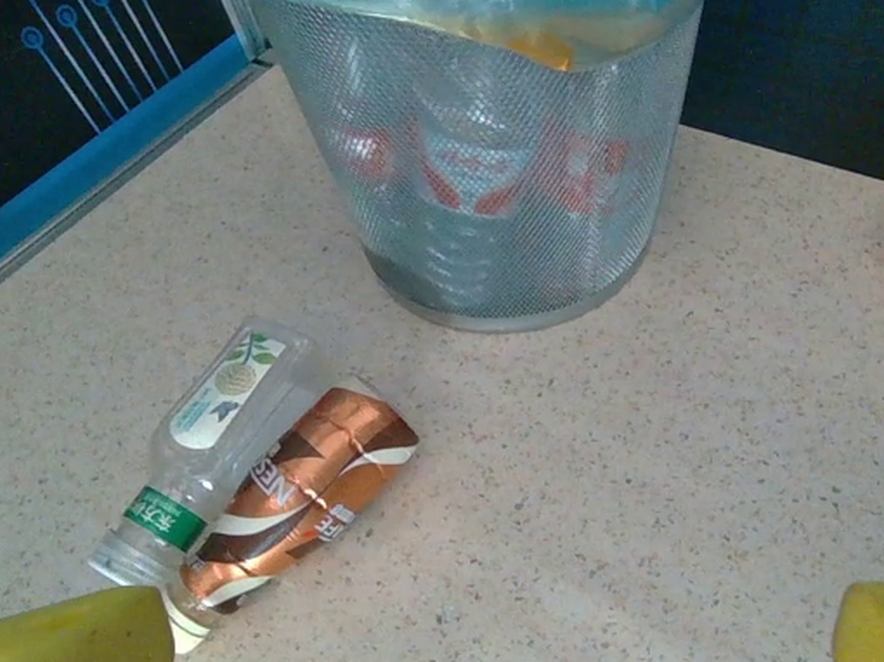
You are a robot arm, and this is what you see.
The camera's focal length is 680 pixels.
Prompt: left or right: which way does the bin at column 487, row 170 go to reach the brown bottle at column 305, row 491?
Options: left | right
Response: left

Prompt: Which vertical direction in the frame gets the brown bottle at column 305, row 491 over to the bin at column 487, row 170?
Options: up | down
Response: up

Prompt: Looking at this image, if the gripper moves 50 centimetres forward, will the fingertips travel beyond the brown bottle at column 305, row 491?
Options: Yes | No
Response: Yes

